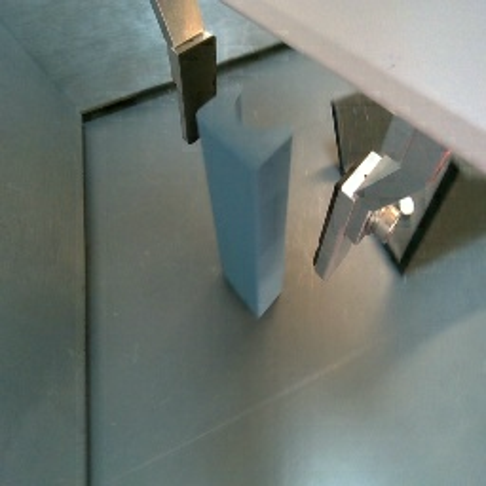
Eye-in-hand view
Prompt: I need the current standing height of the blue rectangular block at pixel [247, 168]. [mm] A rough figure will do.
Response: About 100 millimetres

